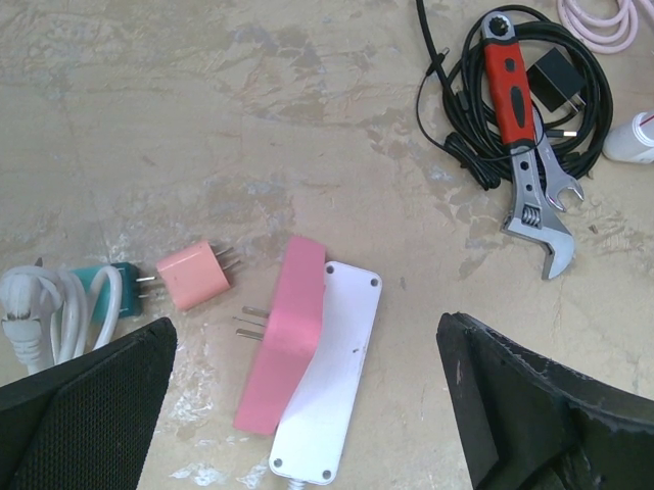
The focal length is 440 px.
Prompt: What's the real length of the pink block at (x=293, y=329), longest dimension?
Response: close to 149 millimetres

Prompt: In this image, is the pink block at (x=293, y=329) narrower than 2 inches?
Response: yes

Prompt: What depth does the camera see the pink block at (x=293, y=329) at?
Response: It's roughly 243 millimetres from the lens.

